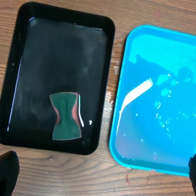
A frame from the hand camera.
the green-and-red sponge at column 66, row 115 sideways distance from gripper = 7.3 centimeters left
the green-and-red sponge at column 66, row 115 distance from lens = 33.5 centimeters
